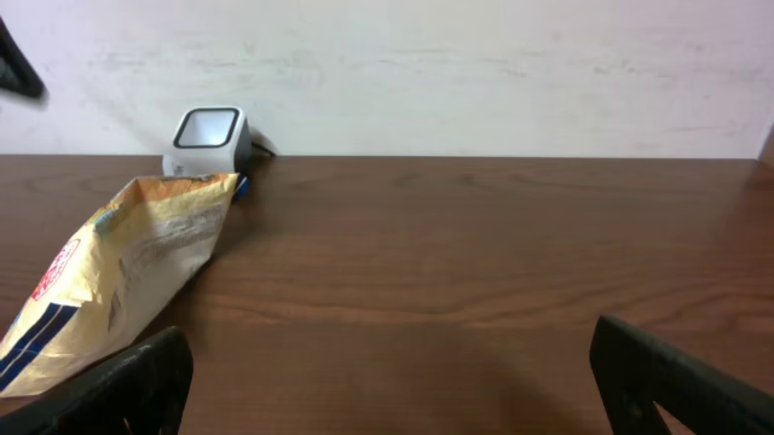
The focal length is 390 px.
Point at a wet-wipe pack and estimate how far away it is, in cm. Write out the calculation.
Pixel: (125, 264)
Endpoints: (69, 241), (153, 318)
Span in the image = √((153 − 69)² + (318 − 241)²) = 114 px
Physical span ≈ 8.6 cm
Depth = focal length × physical span ÷ span in the image = 390 × 8.6 ÷ 114 = 29.4 cm
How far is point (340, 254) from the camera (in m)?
0.395
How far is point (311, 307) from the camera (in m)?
0.332
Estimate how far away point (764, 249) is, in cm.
38.7
